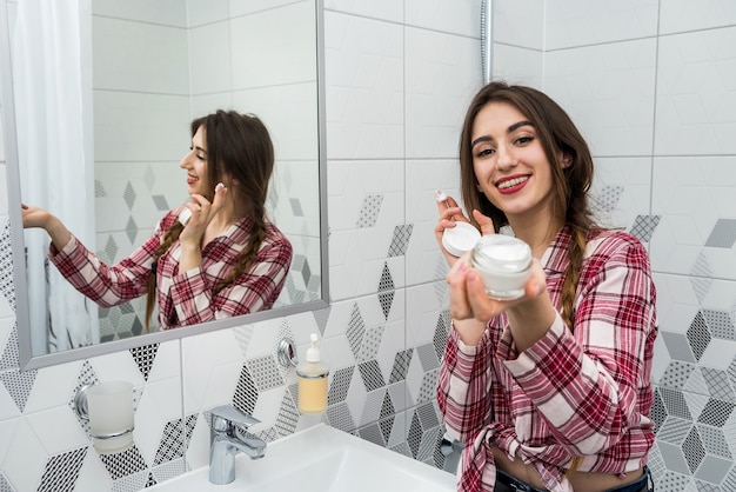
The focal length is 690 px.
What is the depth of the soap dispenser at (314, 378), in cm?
145.7
